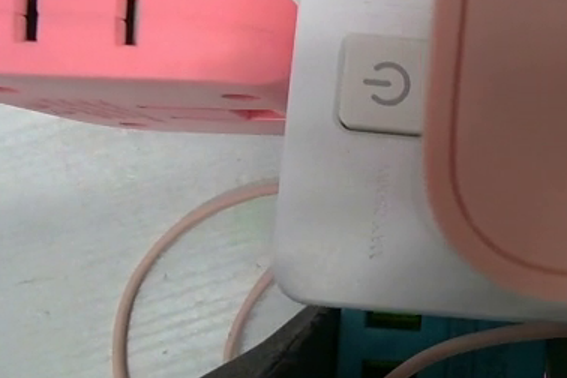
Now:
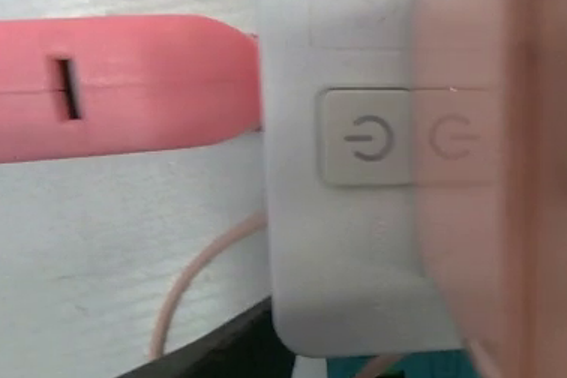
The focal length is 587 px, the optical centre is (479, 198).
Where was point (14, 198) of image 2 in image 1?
out of view
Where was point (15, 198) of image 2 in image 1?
out of view
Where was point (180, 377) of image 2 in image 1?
on the gripper
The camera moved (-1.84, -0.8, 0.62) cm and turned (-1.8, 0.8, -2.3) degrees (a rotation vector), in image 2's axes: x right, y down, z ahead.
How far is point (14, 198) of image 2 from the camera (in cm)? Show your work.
Same point in image 1: out of view, so can't triangulate
Depth ≈ 14.7 cm
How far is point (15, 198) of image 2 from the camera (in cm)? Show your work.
Same point in image 1: out of view, so can't triangulate
Depth ≈ 14.7 cm
